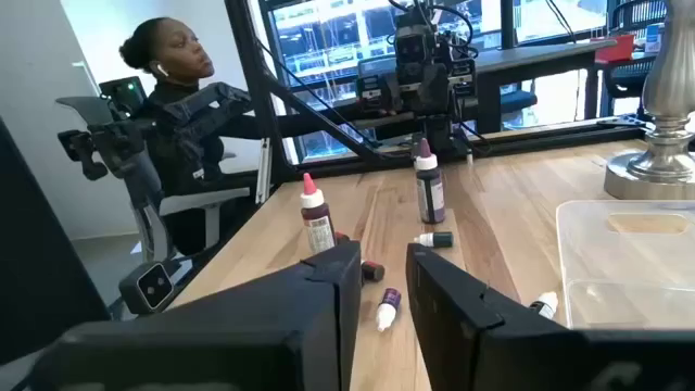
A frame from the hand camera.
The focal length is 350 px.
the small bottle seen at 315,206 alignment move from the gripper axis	5.9cm left, then 10.3cm down
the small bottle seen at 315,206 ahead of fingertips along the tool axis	29.6cm
